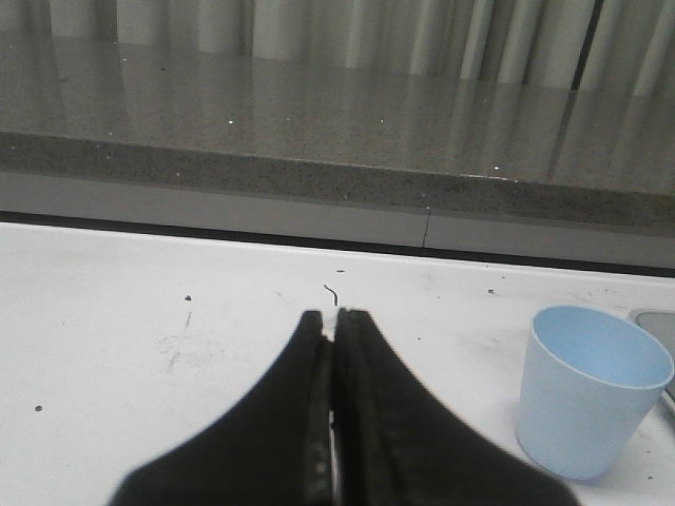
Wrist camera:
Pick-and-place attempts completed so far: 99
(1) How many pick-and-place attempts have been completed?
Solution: 99 pick-and-place attempts have been completed so far.
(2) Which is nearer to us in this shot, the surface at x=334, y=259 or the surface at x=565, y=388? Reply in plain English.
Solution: The surface at x=565, y=388, it seems.
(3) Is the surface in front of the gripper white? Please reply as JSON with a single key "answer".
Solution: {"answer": "yes"}
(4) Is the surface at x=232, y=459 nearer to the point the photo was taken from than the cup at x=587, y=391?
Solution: Yes.
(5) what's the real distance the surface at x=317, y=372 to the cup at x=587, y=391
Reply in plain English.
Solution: About 227 millimetres.
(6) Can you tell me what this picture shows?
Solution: A dark gripper reaches over a scuffed white surface with a light blue cup on the right and a dark, glossy ledge behind.
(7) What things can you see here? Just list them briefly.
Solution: Cup, white surface, dark gripper, grey-brown ledge, pale curtain-like backdrop
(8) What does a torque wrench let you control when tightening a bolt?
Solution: How much torque is applied
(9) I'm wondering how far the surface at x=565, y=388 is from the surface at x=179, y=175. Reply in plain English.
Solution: 390 millimetres
